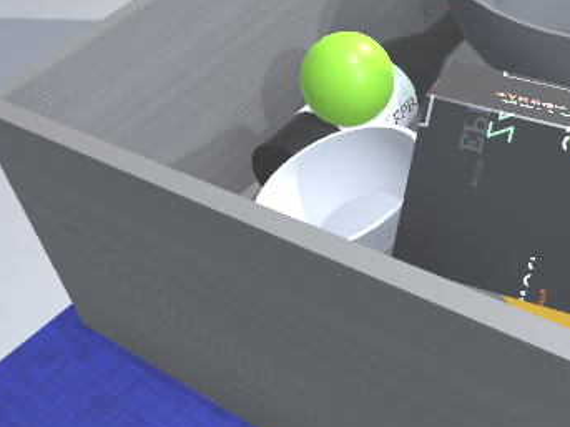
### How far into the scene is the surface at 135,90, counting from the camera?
50.7 cm

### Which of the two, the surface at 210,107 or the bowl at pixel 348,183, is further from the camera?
the surface at 210,107

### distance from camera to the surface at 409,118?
60.6 cm

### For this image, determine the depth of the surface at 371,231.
37.9 cm

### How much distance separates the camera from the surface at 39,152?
41.9 cm

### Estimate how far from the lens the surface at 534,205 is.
31.4 cm

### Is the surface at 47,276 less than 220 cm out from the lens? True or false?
true

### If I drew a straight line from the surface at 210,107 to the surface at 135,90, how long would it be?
6.6 cm

